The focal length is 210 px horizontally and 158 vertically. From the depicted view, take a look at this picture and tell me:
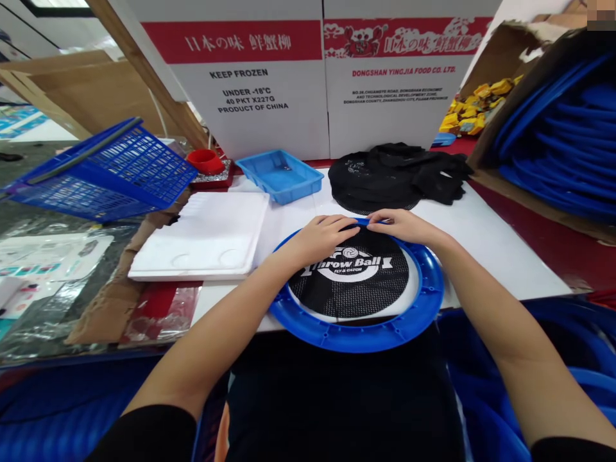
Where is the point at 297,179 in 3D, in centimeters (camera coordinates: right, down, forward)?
(-2.4, -17.5, 53.7)

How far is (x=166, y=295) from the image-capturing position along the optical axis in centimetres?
38.8

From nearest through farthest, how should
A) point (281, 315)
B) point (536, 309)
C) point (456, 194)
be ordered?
point (281, 315)
point (456, 194)
point (536, 309)

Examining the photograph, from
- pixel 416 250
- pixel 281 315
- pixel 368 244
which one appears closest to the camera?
pixel 281 315

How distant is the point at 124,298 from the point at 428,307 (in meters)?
0.470

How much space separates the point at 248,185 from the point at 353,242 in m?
0.338

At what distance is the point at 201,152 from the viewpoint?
55.7cm

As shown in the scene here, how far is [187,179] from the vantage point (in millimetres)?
448

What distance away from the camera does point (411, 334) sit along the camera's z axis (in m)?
0.276

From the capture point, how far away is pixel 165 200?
0.408 metres

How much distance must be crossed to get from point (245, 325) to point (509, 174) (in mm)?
711

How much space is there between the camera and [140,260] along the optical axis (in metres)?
0.386

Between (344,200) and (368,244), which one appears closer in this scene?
(368,244)

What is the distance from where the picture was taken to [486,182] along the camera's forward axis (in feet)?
1.577

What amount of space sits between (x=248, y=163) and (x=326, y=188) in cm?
20.9

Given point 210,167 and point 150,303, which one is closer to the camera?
point 150,303

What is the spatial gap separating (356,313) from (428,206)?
347mm

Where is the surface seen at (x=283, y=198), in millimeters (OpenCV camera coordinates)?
(-52, -95, 471)

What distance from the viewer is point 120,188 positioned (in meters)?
0.367

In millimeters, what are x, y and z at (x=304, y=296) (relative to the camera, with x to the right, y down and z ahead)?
(-4, 143, 347)

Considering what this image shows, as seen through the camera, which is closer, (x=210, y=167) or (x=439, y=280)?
(x=439, y=280)

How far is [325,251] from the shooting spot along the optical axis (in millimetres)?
339

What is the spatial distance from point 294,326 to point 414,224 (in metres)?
0.276
